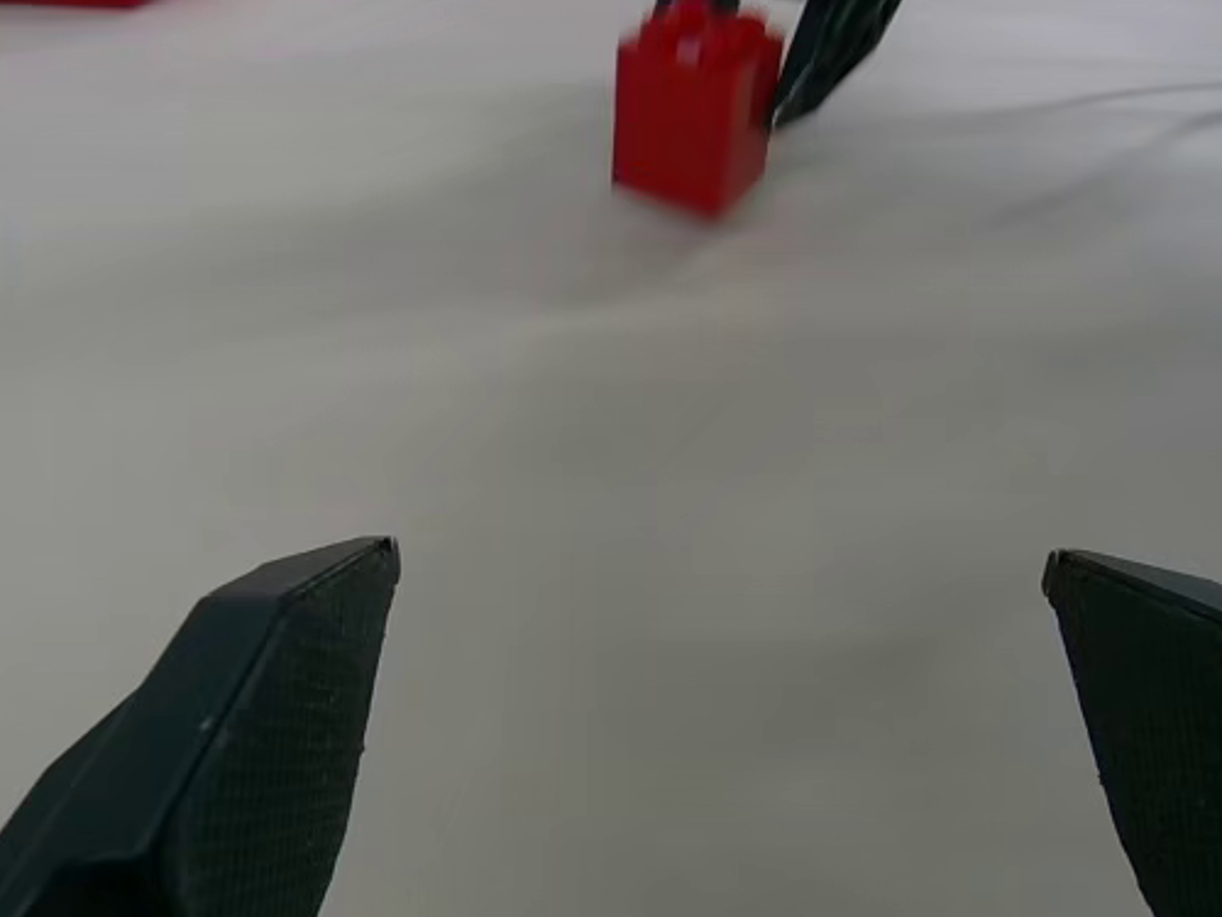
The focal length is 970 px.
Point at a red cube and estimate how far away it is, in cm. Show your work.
Position in the image: (697, 72)
Edge pixels: (617, 92), (765, 115)
Apparent span = √((765 − 617)² + (115 − 92)²) = 150 px
Actual span ≈ 4.2 cm
Depth = focal length × actual span ÷ apparent span = 970 × 4.2 ÷ 150 = 27.2 cm
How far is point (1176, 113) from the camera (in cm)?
31.2
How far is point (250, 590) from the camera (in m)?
0.078
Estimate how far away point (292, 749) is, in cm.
7.3
